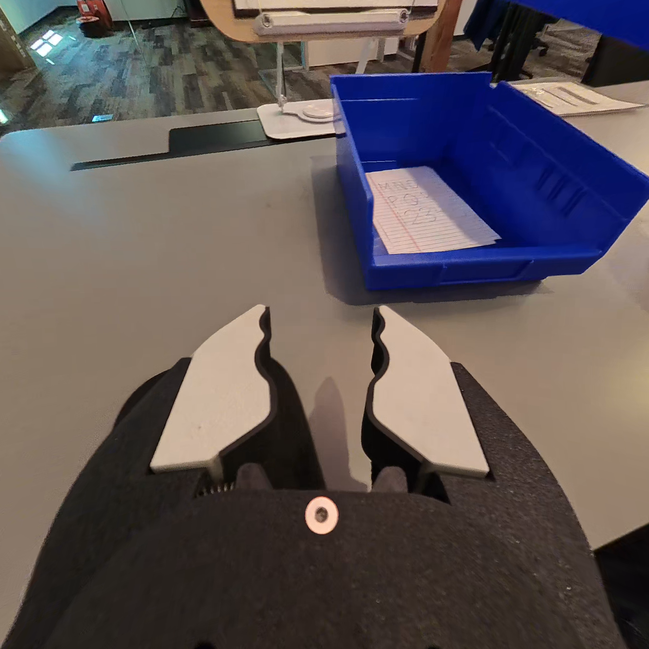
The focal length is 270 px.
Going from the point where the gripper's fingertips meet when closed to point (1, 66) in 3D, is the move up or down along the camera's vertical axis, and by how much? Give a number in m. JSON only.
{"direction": "up", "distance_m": 3.070}

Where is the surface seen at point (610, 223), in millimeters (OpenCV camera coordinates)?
(235, -82, 223)

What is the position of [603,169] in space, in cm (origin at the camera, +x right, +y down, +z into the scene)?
(23.4, -13.0, 22.8)

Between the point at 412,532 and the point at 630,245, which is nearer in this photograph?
the point at 412,532

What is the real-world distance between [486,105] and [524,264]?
0.265 m

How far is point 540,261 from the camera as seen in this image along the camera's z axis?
0.756 ft

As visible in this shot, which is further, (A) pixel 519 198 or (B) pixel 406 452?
(A) pixel 519 198

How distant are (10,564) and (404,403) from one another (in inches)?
9.57

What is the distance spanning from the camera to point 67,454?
0.612ft

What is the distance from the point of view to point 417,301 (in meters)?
0.267

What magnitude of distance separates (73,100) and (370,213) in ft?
13.464

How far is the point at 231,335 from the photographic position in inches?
4.04

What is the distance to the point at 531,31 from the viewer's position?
179.2cm

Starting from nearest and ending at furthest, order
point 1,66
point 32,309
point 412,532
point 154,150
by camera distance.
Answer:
point 412,532 → point 32,309 → point 154,150 → point 1,66

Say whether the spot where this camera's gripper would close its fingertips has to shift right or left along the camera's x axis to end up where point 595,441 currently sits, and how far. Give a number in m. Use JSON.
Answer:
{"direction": "right", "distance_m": 0.194}

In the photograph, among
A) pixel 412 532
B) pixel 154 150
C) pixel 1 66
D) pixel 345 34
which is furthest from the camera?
pixel 1 66

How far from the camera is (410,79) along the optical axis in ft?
1.147

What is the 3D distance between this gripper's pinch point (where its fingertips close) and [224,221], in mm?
258

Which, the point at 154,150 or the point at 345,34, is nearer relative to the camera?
the point at 345,34

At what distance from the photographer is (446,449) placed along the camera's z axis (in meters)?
0.065

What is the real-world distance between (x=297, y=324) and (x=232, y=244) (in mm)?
137

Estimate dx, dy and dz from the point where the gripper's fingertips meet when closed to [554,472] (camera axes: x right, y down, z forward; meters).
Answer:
(0.156, 0.107, 0.039)

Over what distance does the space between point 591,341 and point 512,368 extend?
0.277 ft

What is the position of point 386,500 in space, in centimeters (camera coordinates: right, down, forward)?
(1.2, 3.3, 5.2)

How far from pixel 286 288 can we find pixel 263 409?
0.212m

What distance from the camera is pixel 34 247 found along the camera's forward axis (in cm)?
30.6

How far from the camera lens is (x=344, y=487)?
177mm
